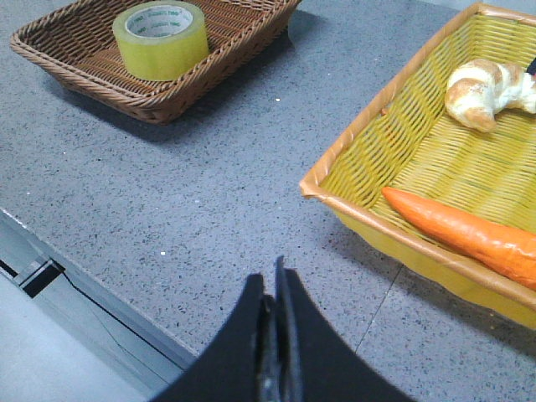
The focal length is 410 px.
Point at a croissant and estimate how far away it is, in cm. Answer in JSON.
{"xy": [485, 85], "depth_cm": 41.9}
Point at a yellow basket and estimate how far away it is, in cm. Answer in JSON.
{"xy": [352, 159], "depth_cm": 34.5}
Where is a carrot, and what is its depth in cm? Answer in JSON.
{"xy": [461, 229], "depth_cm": 31.5}
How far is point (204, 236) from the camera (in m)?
0.37
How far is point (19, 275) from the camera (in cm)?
61.7
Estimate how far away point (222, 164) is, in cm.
43.1
